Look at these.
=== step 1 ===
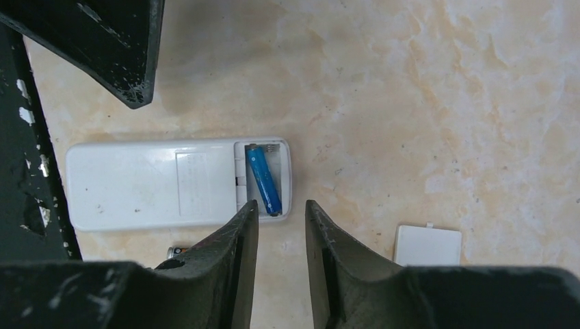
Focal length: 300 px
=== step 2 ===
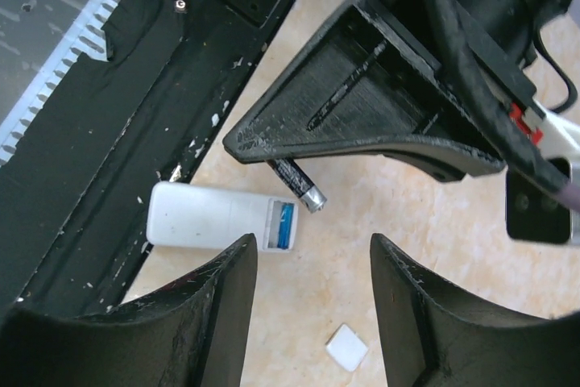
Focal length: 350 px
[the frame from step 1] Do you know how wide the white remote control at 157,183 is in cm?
5.1
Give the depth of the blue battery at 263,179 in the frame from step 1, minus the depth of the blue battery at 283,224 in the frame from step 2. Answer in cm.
-15.5
